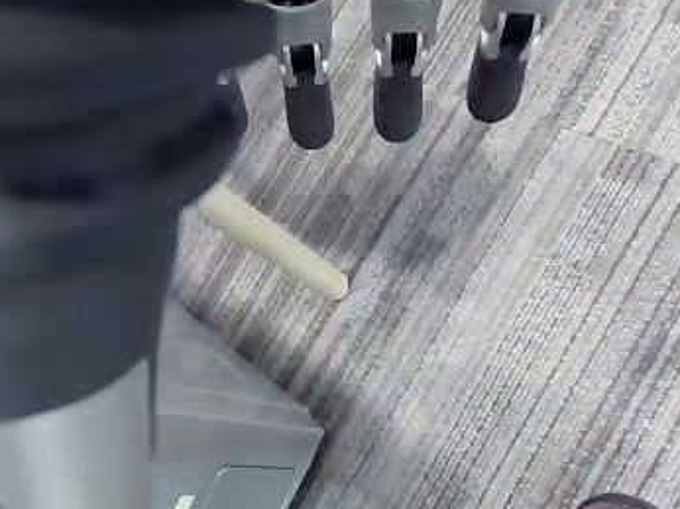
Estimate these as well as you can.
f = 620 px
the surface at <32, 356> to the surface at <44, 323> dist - 4mm
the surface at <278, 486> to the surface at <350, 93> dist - 330mm
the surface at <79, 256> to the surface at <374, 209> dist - 448mm
